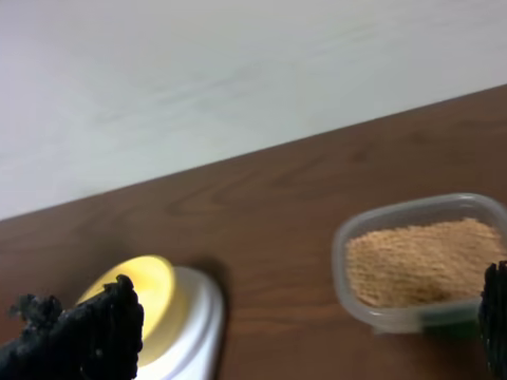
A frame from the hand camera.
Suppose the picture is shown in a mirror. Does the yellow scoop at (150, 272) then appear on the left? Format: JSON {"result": "no"}
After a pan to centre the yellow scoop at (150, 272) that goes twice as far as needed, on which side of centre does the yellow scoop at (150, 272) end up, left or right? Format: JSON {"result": "right"}
